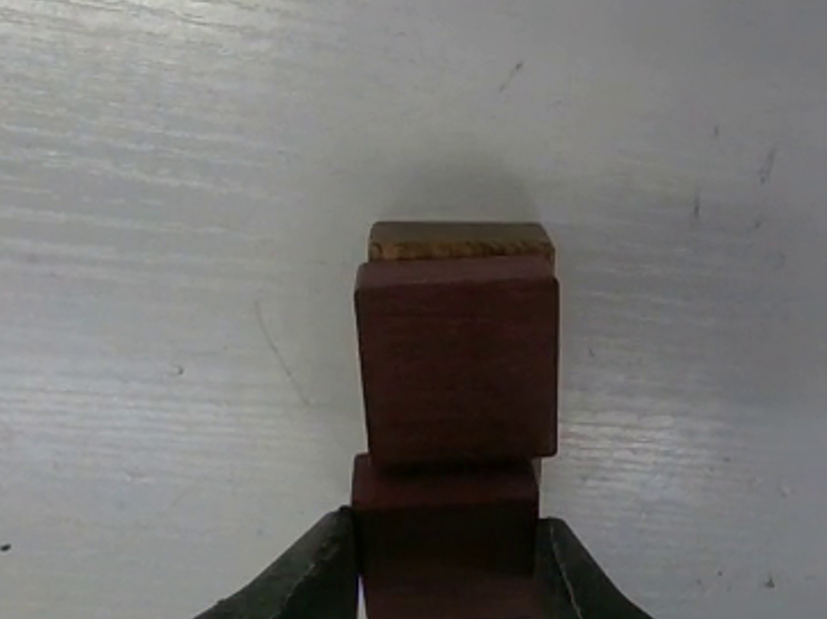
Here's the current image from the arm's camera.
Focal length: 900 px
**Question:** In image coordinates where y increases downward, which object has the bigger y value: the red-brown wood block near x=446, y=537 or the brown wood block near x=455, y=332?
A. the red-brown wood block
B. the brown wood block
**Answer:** A.

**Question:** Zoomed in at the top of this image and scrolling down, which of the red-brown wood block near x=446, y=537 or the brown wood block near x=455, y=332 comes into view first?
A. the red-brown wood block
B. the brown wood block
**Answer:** B.

